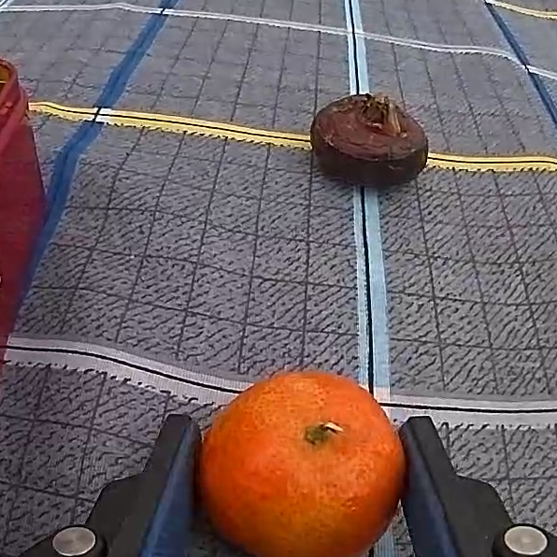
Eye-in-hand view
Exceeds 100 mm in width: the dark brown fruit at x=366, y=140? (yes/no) No.
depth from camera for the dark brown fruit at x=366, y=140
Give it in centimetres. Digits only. 18.6
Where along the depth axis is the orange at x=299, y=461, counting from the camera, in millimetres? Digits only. 97
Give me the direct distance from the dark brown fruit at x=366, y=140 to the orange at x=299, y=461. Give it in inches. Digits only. 4.8
